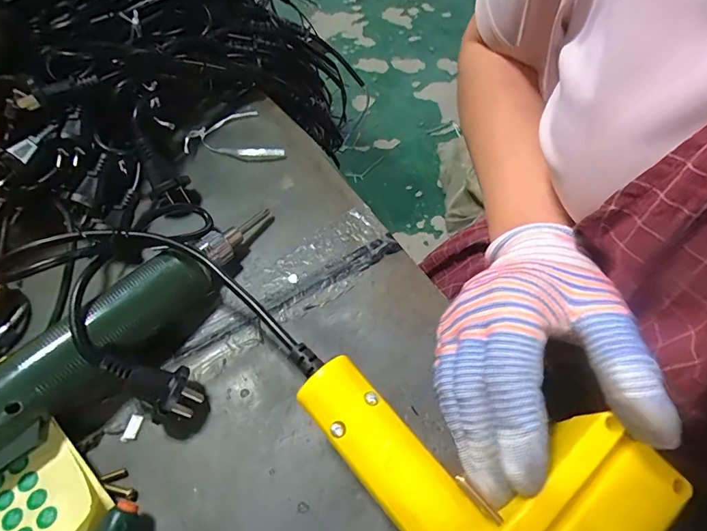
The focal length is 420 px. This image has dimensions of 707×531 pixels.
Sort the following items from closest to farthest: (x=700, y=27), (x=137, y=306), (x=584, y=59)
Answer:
(x=700, y=27)
(x=584, y=59)
(x=137, y=306)

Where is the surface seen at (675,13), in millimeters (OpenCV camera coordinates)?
(122, -96, 166)

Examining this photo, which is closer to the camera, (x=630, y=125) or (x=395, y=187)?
(x=630, y=125)

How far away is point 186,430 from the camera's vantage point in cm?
24.3

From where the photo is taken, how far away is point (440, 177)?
1346 millimetres

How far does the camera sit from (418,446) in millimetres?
194

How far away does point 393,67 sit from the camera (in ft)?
5.492

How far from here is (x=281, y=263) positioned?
30.6 cm

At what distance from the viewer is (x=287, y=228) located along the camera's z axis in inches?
12.83

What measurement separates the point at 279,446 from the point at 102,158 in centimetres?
24.9

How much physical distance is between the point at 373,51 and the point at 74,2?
5.295ft

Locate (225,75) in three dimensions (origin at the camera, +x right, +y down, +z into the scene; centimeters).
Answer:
(-12.1, -17.8, 38.9)

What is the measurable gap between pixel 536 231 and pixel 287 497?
8.06 inches

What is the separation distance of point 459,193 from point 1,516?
1.097 metres

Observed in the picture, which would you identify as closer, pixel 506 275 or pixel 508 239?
pixel 506 275

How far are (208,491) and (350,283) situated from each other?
0.151m

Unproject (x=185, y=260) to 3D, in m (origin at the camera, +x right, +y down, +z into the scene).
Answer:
(-0.110, -0.003, 0.270)

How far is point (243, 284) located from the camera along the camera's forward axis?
300mm

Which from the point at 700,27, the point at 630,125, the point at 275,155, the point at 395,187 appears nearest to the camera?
the point at 700,27

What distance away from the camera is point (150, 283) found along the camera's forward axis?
0.843 ft

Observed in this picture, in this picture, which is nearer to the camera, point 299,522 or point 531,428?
point 531,428

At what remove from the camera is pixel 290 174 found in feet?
1.165

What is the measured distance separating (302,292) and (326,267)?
0.088ft
